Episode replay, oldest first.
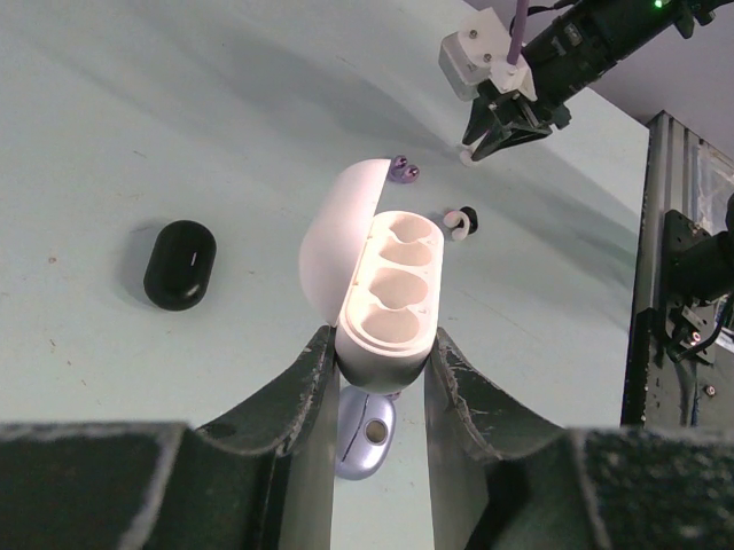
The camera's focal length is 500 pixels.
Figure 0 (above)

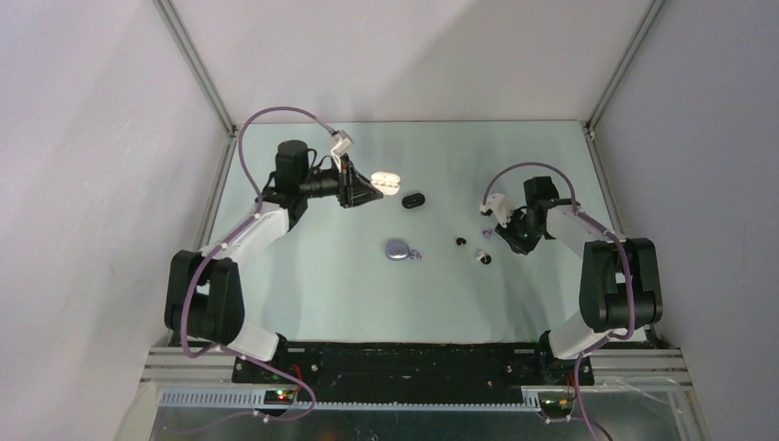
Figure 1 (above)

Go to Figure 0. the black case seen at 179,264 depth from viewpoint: 12.8 inches.
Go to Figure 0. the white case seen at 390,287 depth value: 5.2 inches.
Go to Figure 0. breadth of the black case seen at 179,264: 1.5 inches.
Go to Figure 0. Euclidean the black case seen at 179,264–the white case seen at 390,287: 9.4 inches.
